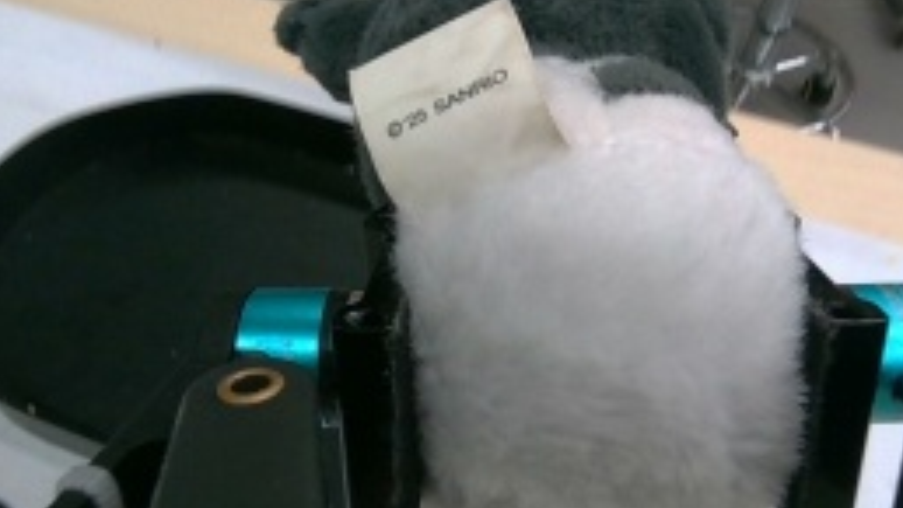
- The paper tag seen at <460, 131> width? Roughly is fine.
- 2 cm.
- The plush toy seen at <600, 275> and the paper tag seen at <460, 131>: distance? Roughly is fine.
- 2 cm.
